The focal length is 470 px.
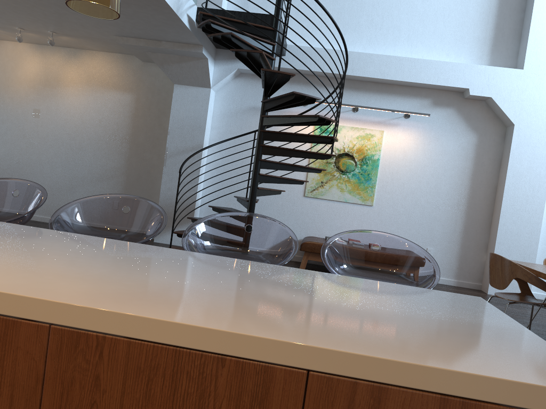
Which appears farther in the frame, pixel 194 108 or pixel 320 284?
pixel 194 108

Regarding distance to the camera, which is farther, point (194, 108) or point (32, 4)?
point (194, 108)

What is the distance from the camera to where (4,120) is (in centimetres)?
814

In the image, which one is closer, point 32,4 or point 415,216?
point 32,4

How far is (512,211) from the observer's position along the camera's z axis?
6.99 metres

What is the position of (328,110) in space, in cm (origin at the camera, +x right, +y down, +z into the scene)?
(89, -150, 754)

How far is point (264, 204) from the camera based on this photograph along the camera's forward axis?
25.2 ft

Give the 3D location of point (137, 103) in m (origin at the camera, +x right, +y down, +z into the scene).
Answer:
(-2.25, -1.69, 7.88)

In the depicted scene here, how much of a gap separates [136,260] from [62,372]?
0.58m

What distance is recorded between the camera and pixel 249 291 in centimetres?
136

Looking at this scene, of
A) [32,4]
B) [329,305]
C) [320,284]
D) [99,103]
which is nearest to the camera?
[329,305]

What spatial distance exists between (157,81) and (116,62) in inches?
30.5

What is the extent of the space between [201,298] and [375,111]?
673 centimetres

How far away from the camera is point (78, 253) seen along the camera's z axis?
155cm

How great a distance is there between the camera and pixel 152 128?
7.86m

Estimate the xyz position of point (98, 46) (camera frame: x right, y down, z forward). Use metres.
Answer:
(-2.80, -2.54, 7.57)

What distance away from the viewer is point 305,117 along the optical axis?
5631 millimetres

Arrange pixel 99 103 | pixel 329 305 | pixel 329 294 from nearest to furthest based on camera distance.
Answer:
pixel 329 305 → pixel 329 294 → pixel 99 103

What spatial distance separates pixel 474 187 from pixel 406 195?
1.05 metres

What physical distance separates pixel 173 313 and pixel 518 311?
6.11m

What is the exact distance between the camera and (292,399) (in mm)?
965

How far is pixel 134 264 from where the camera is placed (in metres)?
1.50

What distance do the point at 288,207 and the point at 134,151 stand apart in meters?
2.75
